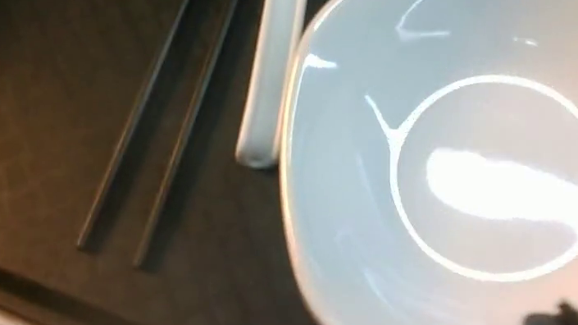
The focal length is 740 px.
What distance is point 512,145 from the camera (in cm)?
23.1

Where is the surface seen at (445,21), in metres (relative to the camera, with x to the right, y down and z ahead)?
(0.048, -0.044, 0.228)

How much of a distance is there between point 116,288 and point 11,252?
0.041 metres

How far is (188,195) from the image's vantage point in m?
0.257

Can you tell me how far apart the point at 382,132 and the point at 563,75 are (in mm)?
59

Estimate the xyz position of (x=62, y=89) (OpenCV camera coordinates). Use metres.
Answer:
(-0.082, -0.027, 0.277)

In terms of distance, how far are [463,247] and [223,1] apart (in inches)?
4.91

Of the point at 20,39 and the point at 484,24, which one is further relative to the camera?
the point at 20,39

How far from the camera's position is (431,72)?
23.5 centimetres

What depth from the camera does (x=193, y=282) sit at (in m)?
0.249

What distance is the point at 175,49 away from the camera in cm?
27.3

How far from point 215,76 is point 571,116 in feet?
0.400

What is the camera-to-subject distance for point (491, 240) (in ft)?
0.739

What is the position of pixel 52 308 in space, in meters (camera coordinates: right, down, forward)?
(-0.079, 0.049, 0.257)

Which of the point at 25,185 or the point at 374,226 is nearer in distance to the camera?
the point at 374,226

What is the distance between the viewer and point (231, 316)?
9.58 inches

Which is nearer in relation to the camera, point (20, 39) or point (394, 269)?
point (394, 269)

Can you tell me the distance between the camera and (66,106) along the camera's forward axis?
0.275 meters

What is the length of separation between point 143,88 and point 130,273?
0.066 meters

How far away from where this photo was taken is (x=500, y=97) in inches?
9.22
